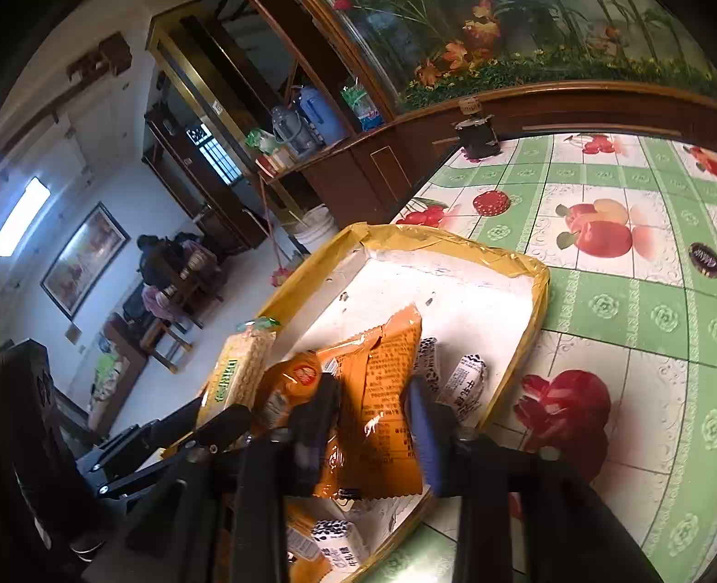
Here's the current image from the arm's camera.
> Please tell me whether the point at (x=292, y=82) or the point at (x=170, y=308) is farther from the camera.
point at (x=170, y=308)
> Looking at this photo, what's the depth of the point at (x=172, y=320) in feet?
8.8
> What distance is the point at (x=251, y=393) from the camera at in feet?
0.6
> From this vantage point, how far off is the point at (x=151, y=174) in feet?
11.4
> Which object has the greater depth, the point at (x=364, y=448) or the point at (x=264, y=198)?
point at (x=264, y=198)
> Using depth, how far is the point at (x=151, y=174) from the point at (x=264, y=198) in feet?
11.1
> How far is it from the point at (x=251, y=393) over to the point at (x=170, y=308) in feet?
10.0
